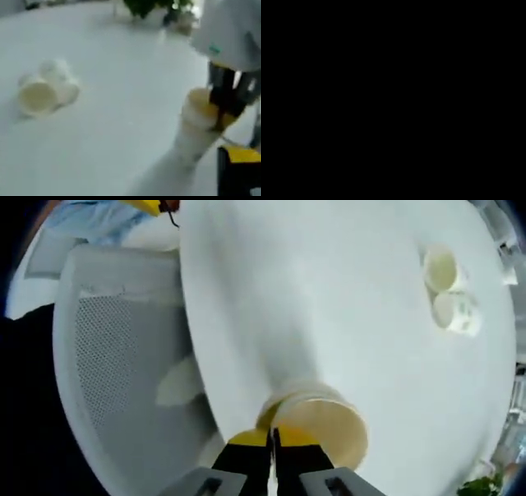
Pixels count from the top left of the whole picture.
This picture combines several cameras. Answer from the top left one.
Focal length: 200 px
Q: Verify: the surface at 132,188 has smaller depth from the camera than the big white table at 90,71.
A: Yes
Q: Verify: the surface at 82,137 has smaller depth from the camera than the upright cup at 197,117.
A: No
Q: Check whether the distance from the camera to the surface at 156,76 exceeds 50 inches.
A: No
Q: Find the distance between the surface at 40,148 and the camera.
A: About 0.288 meters.
